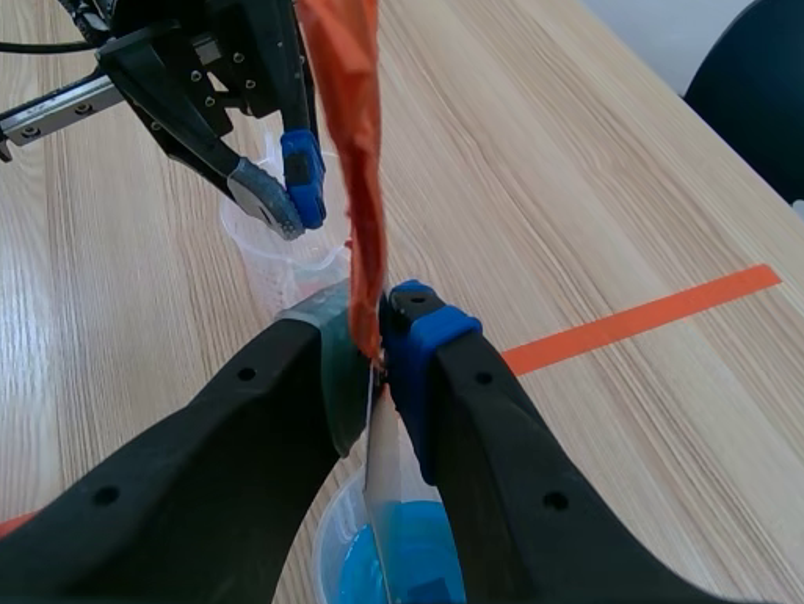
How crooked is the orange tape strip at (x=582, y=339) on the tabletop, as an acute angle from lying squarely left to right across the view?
20°
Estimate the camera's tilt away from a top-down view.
35°
